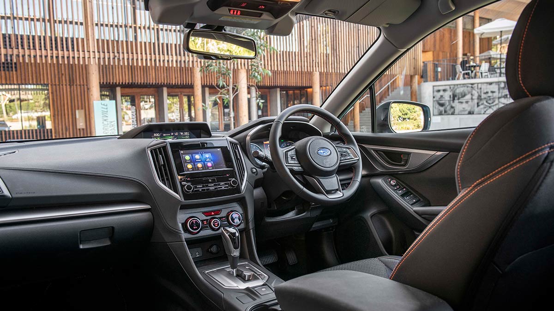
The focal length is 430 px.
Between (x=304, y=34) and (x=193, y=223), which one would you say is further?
(x=304, y=34)

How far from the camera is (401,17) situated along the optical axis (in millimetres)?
2385

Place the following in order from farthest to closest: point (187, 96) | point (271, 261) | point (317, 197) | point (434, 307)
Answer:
point (187, 96)
point (271, 261)
point (317, 197)
point (434, 307)

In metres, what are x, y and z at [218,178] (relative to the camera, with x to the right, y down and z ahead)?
(-0.29, 0.11, 2.14)

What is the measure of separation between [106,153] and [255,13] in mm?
996

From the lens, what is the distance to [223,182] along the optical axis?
215 centimetres

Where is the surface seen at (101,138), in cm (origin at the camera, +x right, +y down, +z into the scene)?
(-99, -10, 247)

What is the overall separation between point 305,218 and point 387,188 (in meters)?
0.52

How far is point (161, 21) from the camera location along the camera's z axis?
2.18 meters

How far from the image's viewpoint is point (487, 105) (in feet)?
8.55

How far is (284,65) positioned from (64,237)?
3.43 m

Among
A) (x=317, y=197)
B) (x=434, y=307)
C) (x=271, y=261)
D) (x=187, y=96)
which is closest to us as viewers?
(x=434, y=307)

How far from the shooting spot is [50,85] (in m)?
4.14

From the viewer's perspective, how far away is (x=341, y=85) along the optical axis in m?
2.81

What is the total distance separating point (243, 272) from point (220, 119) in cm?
239

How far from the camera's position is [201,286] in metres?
1.98

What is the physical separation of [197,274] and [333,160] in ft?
2.76

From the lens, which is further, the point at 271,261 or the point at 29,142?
the point at 271,261

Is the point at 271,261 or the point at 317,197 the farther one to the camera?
the point at 271,261

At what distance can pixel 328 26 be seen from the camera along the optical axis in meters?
3.88

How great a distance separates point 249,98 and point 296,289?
3618mm

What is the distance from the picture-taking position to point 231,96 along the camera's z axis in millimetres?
4535

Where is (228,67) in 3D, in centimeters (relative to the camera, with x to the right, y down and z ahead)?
(-51, -93, 458)
